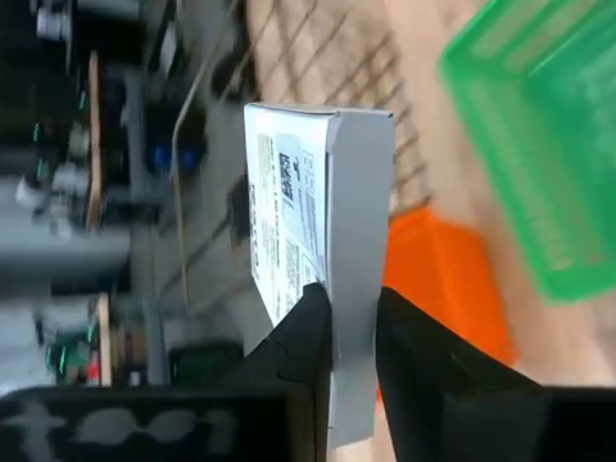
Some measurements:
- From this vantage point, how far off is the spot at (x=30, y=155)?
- 357.9 cm
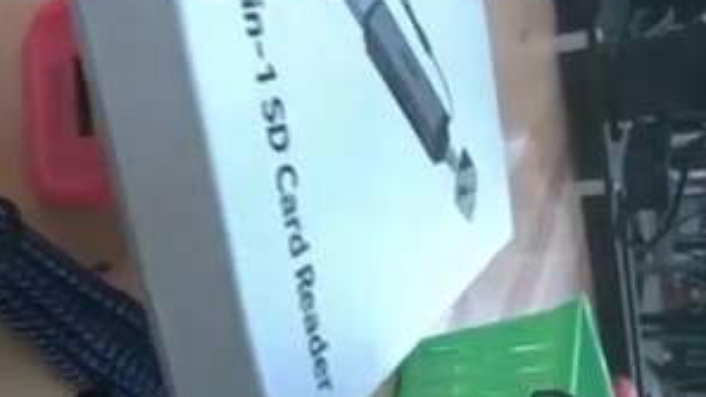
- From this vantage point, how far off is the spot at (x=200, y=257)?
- 8.5 cm
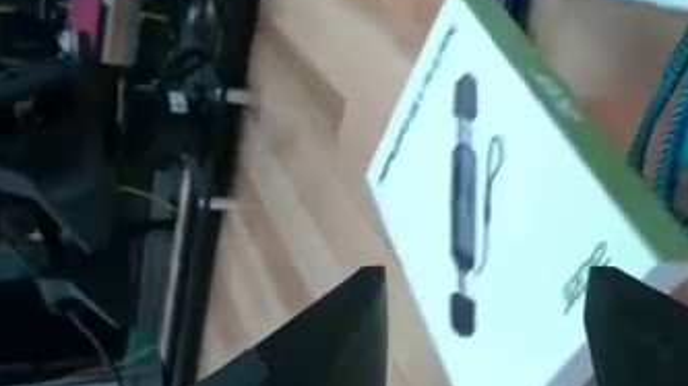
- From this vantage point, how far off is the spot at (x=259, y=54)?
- 58.0 cm
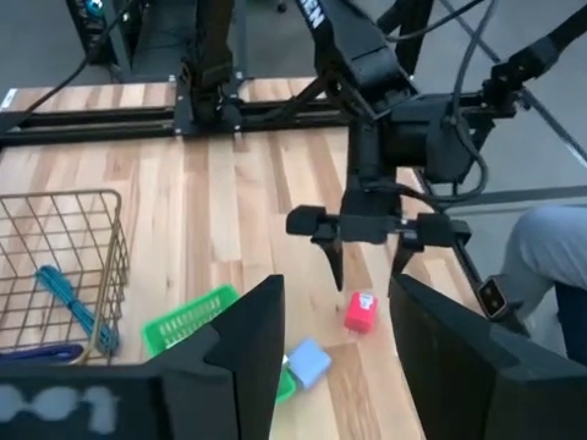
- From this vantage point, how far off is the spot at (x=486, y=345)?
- 6.6 cm
